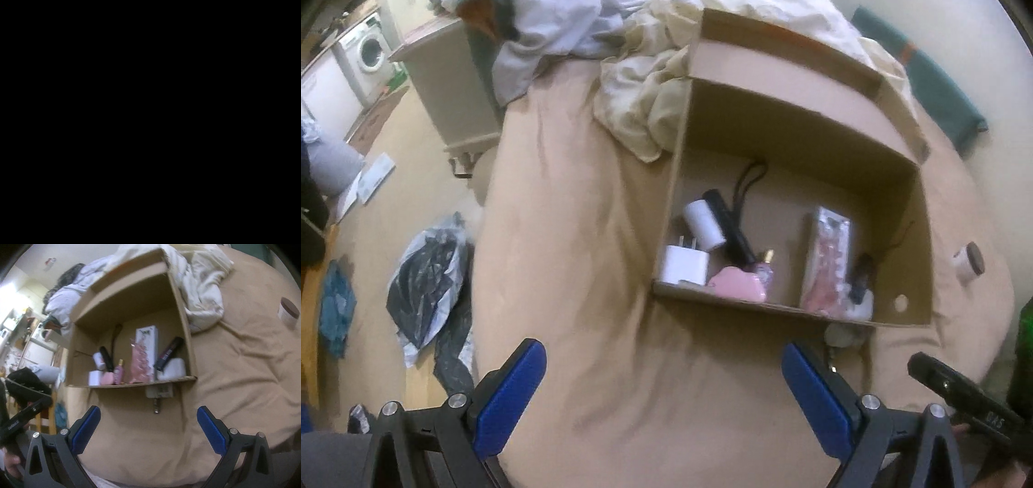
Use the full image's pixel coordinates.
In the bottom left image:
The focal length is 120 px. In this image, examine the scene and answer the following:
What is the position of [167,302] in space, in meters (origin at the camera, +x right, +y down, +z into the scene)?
(0.039, -0.160, 0.219)

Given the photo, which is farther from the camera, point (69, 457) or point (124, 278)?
point (124, 278)

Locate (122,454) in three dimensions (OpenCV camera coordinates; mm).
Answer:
(-61, 178, 204)

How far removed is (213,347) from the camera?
7.85 inches

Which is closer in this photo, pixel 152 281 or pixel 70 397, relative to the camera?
pixel 152 281

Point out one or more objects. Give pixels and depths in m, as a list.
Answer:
- tan bedsheet [244,375]: 0.155 m
- corrugated cardboard box [181,306]: 0.126 m

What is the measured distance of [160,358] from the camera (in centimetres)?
20.9

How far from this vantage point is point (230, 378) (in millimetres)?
168

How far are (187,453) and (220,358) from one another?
0.599 ft

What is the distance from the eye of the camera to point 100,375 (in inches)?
11.42

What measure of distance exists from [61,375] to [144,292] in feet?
6.155

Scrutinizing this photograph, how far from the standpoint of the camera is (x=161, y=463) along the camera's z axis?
0.548 ft

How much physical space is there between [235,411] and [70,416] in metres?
0.473

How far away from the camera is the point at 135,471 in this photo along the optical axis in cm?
17.8

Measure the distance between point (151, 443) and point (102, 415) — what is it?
0.466ft

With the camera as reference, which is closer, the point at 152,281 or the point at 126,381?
the point at 152,281

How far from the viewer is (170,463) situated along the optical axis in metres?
0.161

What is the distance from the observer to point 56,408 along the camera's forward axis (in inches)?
41.38
